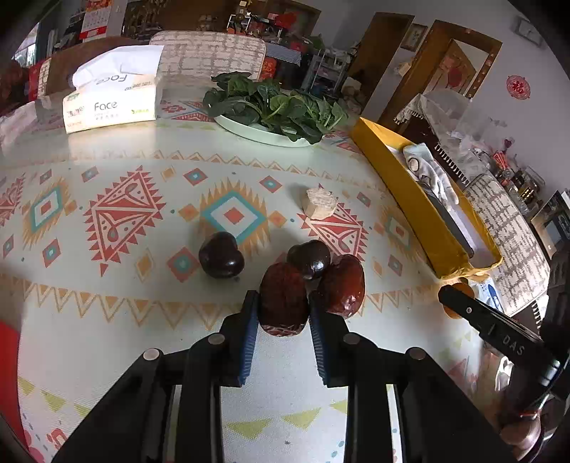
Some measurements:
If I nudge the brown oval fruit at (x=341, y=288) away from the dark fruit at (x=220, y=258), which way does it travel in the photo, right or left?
Right
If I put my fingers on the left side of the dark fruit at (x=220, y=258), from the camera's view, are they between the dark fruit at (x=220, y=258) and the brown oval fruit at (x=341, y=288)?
No
